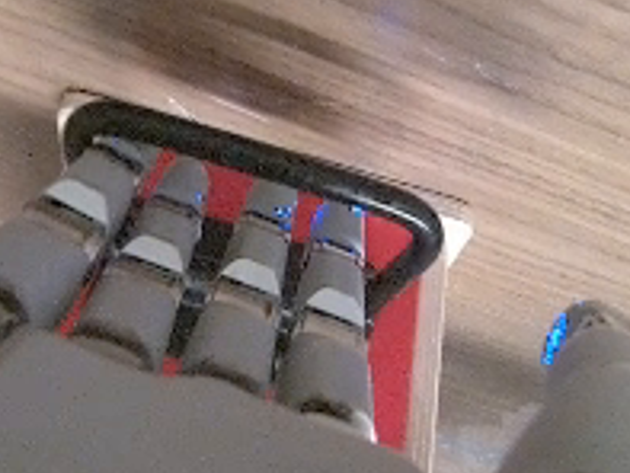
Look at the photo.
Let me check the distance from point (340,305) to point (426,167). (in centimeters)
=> Around 10.8 cm, point to point.
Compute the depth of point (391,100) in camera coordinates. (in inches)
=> It's about 8.5 in away.
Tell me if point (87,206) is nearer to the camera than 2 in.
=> no
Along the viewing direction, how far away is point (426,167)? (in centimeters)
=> The camera is 24.0 cm from point (426,167).
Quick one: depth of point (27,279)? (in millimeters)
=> Approximately 98 mm.
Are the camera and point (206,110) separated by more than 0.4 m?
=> no
